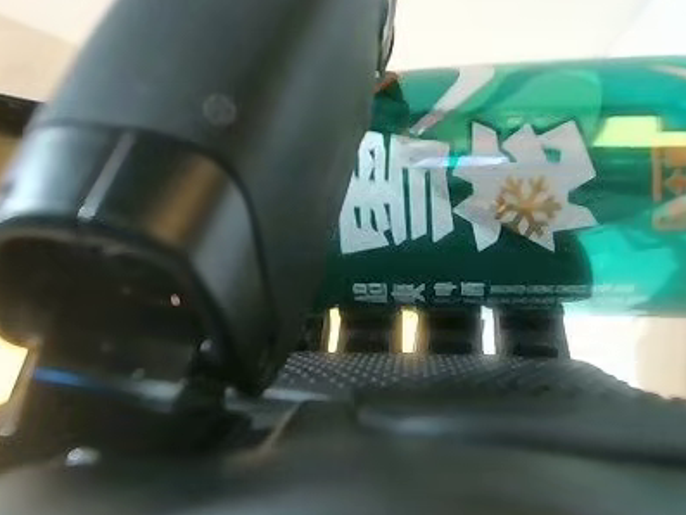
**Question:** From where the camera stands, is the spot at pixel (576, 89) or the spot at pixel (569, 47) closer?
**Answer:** spot at pixel (576, 89)

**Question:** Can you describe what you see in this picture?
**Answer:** A shiny green can or similar container with large white characters and a gold snowflake lies sideways behind blurry black gripper parts, against a pale background.

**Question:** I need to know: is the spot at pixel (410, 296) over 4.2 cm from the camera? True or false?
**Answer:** true

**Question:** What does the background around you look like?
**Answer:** It is pale, bright and blurry.

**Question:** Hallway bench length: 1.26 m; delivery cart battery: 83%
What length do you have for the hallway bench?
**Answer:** 1.26 m

